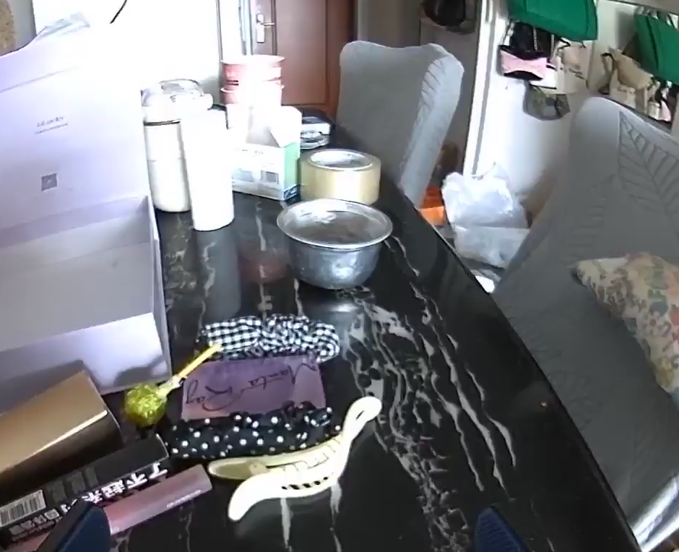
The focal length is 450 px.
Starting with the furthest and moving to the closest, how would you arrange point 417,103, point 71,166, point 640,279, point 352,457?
point 417,103, point 71,166, point 640,279, point 352,457

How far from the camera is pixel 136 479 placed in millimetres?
201

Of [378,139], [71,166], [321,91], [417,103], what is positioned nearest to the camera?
[71,166]

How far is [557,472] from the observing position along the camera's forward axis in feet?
0.796

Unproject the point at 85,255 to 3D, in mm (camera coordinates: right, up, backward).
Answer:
(-274, 34, -432)

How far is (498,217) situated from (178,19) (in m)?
1.604

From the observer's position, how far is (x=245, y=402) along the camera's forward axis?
10.16 inches

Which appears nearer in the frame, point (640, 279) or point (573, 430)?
point (573, 430)

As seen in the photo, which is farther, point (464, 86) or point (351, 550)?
point (464, 86)

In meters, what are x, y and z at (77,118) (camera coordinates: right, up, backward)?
(-0.294, 0.203, -0.436)

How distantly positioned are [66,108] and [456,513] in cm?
56.2

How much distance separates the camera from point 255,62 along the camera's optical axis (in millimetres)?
548

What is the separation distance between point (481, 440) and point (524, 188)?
2159 millimetres

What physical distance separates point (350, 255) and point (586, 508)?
0.256 meters

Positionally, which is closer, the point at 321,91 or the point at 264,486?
the point at 264,486

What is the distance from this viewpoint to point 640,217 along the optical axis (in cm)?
42.1

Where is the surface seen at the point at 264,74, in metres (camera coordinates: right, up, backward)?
(-0.092, 0.279, -0.559)

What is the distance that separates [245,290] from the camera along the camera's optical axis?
389 mm

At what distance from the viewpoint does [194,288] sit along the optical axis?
39.0cm

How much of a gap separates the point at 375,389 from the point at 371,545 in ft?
0.377

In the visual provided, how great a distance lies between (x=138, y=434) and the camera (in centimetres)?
24.9

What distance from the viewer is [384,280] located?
41.4 centimetres

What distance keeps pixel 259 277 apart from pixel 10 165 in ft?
1.076
